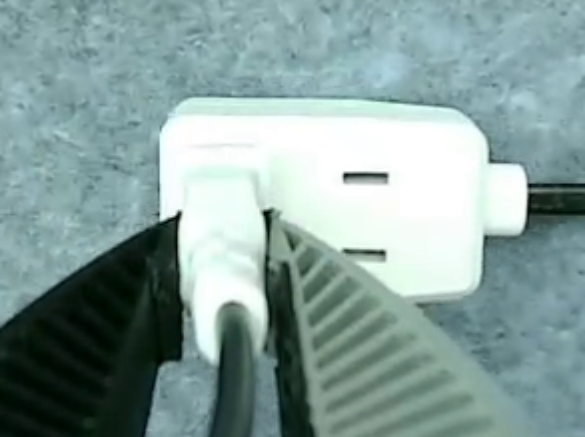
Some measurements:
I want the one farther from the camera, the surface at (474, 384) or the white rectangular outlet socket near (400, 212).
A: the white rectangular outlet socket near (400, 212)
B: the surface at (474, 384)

A

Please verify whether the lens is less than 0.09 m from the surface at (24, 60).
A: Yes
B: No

B

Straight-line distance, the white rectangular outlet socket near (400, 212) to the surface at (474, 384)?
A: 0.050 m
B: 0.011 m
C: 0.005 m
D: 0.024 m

A

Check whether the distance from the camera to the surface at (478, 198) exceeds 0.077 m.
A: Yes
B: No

A

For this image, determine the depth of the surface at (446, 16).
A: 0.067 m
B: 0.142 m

B

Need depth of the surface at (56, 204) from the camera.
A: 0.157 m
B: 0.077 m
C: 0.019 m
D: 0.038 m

A

